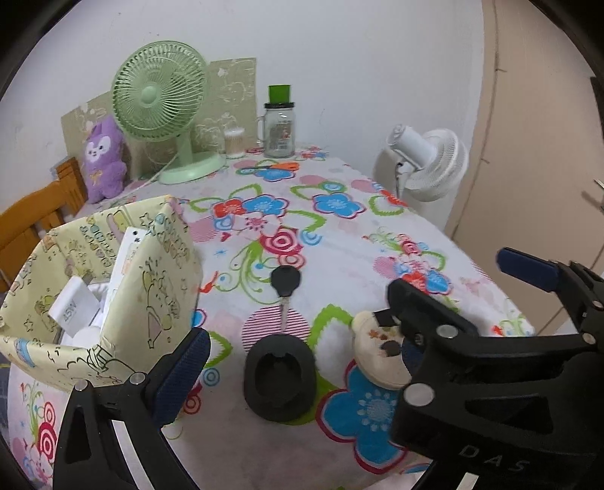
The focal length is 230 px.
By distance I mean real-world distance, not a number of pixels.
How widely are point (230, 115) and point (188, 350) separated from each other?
2.112ft

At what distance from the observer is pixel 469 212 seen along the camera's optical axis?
100.3 cm

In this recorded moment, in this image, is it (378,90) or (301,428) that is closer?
(301,428)

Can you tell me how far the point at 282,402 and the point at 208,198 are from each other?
0.348 m

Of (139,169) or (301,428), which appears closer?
(301,428)

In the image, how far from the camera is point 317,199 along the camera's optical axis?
36.2cm

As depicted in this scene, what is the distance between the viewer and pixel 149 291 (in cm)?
11.5

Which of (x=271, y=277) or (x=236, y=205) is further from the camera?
(x=236, y=205)

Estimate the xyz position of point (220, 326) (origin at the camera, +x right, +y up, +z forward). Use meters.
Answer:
(-0.074, -0.055, 0.191)

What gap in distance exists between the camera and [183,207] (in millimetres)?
347

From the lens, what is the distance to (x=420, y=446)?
4.2 cm

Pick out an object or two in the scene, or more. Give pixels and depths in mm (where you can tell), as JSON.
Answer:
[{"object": "black oval holder", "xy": [279, 377], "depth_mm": 155}, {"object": "white charger", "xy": [72, 305]}, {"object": "black key", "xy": [286, 282], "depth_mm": 229}, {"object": "cream bear-shaped compact", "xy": [378, 354], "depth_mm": 165}, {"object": "white remote", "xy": [127, 256], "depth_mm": 154}, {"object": "yellow patterned fabric bin", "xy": [151, 302], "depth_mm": 116}]

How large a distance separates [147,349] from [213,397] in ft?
0.229

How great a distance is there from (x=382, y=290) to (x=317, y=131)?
0.615m

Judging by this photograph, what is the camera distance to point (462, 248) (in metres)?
1.119

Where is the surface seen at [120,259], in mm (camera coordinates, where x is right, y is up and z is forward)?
(-154, 3, 150)

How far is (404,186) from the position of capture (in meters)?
0.720

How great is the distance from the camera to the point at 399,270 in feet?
0.803
